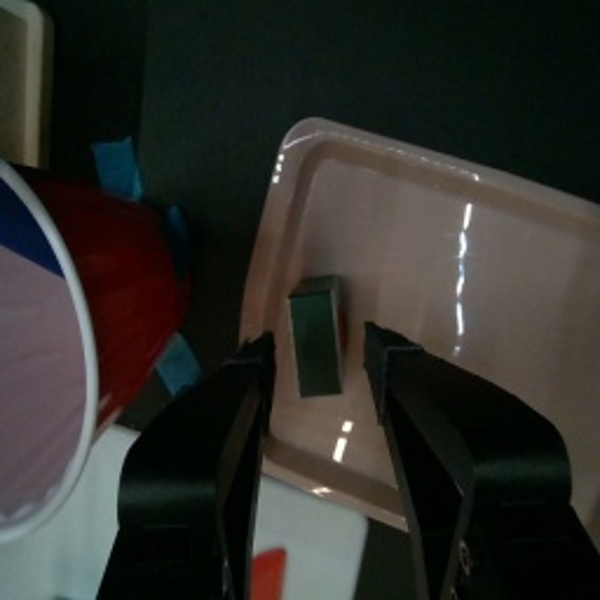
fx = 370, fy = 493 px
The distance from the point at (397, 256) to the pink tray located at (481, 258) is 45 mm.
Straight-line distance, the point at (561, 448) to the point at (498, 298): 139 mm.
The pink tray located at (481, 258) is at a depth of 196 mm.
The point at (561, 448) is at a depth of 72 mm.
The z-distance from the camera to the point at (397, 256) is 202 mm.
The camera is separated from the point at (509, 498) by 71 mm.
